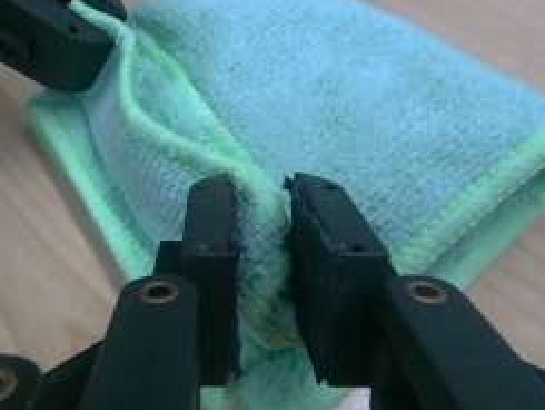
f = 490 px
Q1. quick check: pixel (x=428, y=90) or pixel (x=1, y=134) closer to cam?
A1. pixel (x=428, y=90)

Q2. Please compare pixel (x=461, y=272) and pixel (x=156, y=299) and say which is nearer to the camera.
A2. pixel (x=156, y=299)

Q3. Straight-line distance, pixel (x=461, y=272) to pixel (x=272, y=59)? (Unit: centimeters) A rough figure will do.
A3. approximately 7 centimetres

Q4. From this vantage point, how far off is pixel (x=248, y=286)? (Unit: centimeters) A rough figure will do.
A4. approximately 9 centimetres

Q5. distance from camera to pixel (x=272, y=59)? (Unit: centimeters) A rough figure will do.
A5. approximately 13 centimetres

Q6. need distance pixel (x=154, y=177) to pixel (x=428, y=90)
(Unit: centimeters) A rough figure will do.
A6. approximately 6 centimetres

